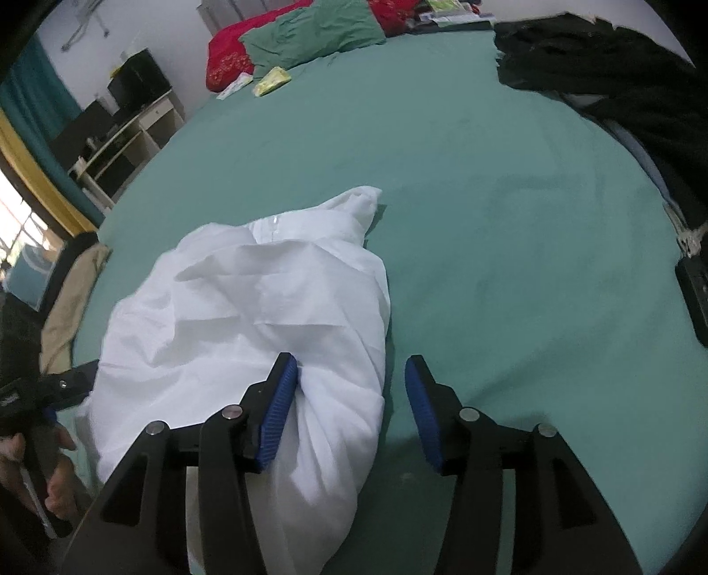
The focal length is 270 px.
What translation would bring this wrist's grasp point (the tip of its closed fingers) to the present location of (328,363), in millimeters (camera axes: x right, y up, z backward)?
(-12, 6, 13)

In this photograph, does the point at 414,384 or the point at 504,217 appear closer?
the point at 414,384

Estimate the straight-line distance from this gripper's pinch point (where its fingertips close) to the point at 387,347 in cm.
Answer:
1.9

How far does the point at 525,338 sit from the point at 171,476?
0.496 feet

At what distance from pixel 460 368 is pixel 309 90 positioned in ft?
1.85

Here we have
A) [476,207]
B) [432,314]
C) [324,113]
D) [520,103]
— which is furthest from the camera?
[324,113]

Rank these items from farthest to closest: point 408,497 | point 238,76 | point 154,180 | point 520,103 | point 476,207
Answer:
1. point 238,76
2. point 154,180
3. point 520,103
4. point 476,207
5. point 408,497

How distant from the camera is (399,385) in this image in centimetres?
12.3

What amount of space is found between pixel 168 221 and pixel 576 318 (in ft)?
1.46

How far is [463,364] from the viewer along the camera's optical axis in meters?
0.12

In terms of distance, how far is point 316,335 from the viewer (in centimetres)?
11.8

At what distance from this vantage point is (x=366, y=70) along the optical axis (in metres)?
0.42

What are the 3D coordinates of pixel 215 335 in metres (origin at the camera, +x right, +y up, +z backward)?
(-0.076, -0.024, -0.135)

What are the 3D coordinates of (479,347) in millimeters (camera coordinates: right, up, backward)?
(60, -26, -118)

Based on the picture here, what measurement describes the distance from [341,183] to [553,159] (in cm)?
18.5

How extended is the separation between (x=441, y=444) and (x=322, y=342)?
6.7 centimetres

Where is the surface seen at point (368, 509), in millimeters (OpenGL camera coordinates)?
(7, -99, -95)

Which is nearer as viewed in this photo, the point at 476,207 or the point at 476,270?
the point at 476,270

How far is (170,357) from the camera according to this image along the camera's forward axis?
0.14 m

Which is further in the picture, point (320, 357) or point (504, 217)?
point (504, 217)

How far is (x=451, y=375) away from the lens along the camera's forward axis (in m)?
0.12

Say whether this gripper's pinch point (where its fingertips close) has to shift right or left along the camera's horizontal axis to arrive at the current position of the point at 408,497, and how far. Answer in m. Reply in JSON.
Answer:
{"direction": "right", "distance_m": 0.023}

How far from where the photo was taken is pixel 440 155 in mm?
199

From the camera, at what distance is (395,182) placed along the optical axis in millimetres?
197

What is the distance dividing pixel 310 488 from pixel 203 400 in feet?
0.25

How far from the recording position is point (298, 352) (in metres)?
0.12

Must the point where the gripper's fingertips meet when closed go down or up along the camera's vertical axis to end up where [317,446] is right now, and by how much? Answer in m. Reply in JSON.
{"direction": "down", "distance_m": 0.023}
